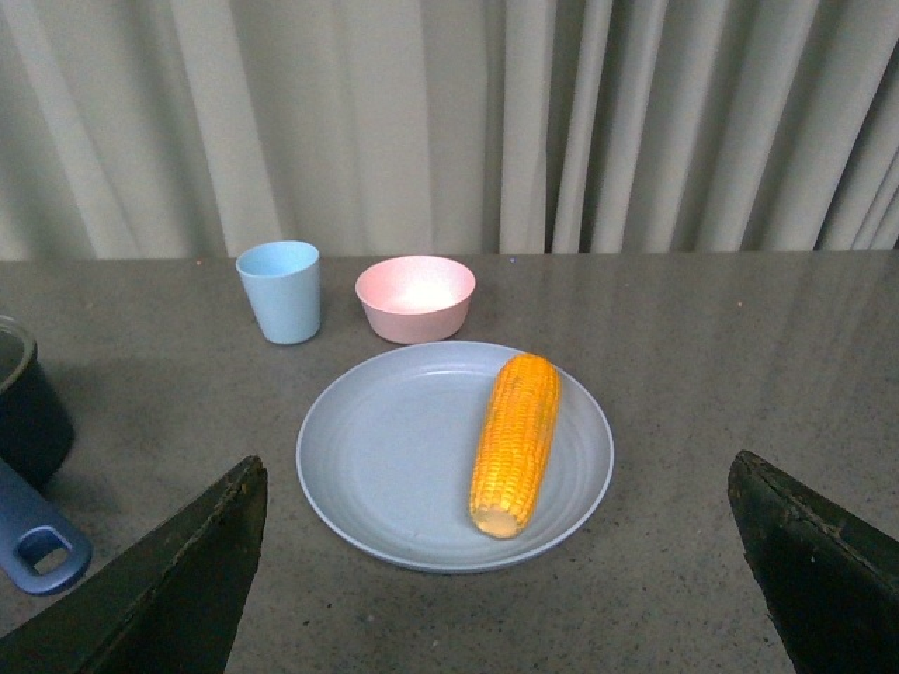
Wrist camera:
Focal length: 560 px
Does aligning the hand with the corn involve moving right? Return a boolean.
true
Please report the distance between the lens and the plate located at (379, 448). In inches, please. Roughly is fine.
17in
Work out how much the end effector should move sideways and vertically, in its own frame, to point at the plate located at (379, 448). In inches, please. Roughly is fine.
2in to the left / 8in down
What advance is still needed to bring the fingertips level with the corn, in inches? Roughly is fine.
8in
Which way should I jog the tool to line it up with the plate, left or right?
left
